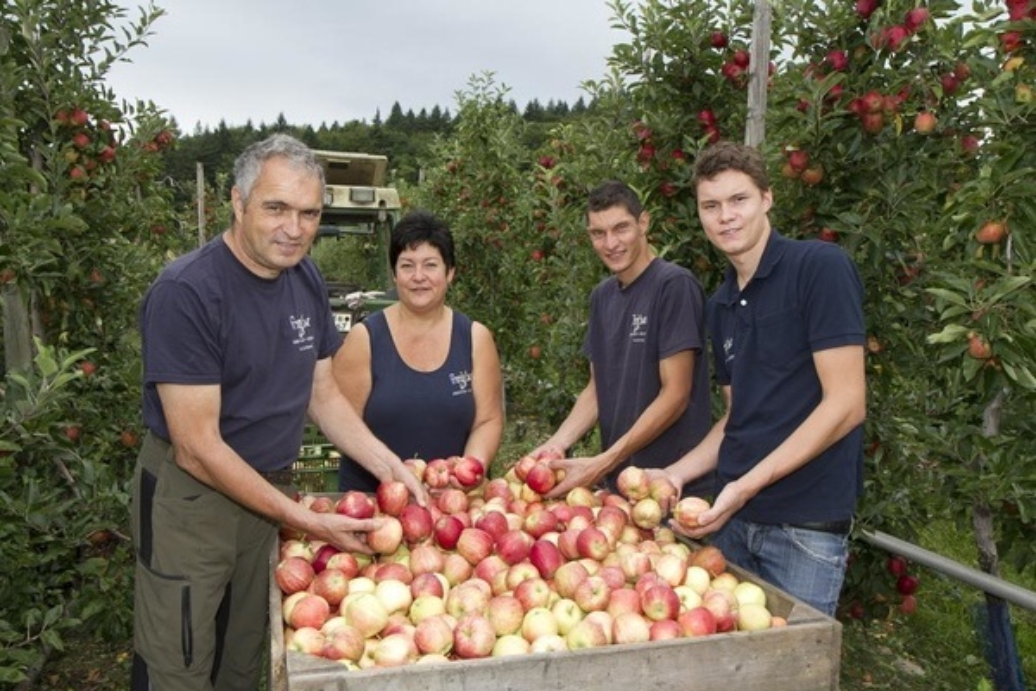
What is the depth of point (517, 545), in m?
2.439
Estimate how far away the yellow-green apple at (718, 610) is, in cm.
204.9
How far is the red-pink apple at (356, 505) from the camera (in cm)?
257.3
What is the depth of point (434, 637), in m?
1.938
